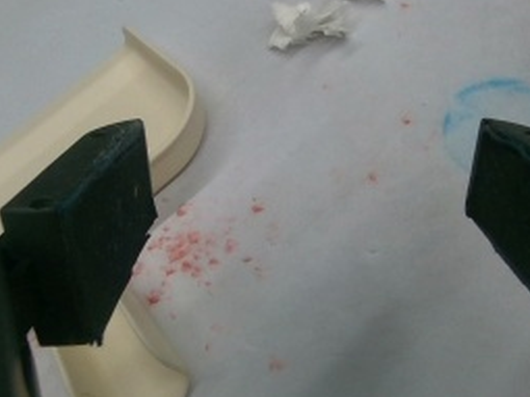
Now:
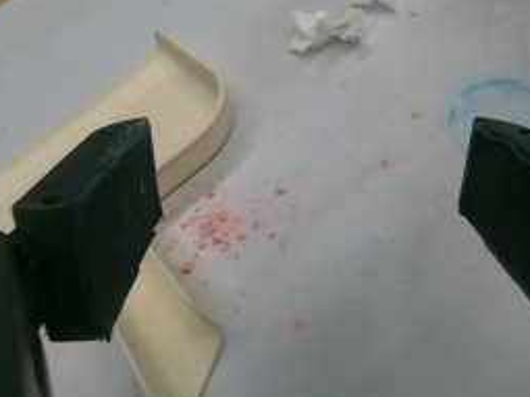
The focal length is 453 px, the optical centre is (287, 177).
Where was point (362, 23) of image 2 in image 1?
[348, 16]
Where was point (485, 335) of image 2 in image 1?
[484, 381]
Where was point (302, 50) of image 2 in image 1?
[282, 47]
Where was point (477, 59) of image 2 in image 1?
[474, 56]
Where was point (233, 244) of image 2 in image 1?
[204, 269]
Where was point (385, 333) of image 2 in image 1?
[371, 377]
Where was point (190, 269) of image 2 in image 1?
[156, 298]
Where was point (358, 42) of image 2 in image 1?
[344, 38]
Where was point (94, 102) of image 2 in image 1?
[58, 106]
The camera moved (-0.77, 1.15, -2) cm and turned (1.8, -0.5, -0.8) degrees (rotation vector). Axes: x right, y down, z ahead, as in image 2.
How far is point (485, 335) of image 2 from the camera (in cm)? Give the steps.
Match in image 1: (484, 381)
Lens distortion: small
Without the rotation = (484, 381) rotated by (-1.8, 0.5, 0.8) degrees = (489, 402)
Disparity in y = 402 - 335 = 67 px
Pixels from centre = 402 - 177 = 225 px
Depth = (focal length · move down - pixels from centre · move ahead) / disparity = (453 · 1.15 - 225 · (-2)) / 67 = (520.95 - (-450)) / 67 = 970.95 / 67 = 14.5 cm
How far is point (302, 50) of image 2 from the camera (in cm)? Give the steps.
Match in image 1: (282, 47)
Lens distortion: small
Without the rotation = (282, 47) rotated by (-1.8, 0.5, 0.8) degrees = (288, 62)
Disparity in x = 288 - 302 = -14 px
Pixels from centre = 288 - 287 = 1 px
Depth = (focal length · move right - pixels from centre · move ahead) / disparity = (453 · (-0.77) - 1 · (-2)) / (-14) = (-348.81 - (-2)) / (-14) = -346.81 / (-14) = 24.8 cm
